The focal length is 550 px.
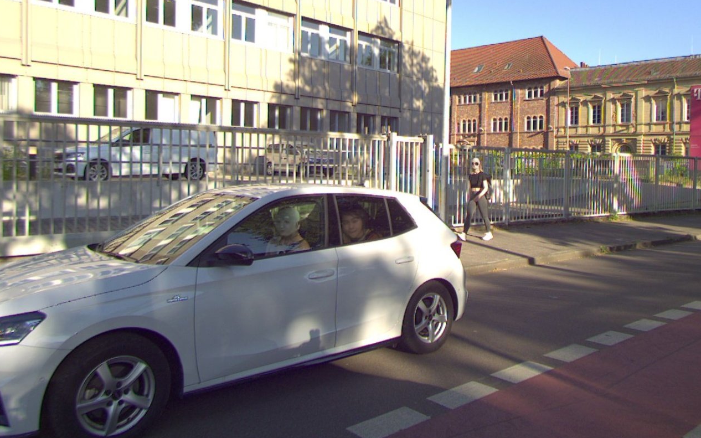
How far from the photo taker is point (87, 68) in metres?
24.7

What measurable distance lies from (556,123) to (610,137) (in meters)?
6.22

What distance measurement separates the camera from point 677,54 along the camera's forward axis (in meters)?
54.0

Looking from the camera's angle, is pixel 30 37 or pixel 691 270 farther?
pixel 30 37

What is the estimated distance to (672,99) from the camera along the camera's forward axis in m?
50.7

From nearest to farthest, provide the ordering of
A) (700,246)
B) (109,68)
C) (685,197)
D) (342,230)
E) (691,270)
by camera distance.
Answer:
(342,230)
(691,270)
(700,246)
(685,197)
(109,68)

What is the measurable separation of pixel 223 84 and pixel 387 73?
13138mm

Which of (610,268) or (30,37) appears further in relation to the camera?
(30,37)

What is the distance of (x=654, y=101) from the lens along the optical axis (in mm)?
52017

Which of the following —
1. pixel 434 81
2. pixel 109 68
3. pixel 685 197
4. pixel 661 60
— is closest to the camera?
pixel 685 197

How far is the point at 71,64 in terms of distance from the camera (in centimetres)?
2421

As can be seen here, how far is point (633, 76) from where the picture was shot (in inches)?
2097

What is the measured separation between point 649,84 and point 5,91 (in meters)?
53.1

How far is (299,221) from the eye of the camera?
414 cm

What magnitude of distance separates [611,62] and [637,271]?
5897cm

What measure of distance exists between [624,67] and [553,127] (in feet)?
31.3

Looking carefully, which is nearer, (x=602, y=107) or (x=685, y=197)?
(x=685, y=197)

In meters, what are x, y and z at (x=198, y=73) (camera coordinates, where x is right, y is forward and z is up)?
(-7.81, 28.15, 7.21)

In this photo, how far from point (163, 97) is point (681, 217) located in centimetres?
2339

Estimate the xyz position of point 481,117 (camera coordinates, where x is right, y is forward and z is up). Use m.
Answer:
(16.23, 66.69, 12.13)

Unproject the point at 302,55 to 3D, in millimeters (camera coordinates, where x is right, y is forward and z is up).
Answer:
(-2889, 32759, 9525)

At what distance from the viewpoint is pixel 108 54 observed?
82.7ft

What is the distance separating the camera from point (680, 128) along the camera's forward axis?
165ft
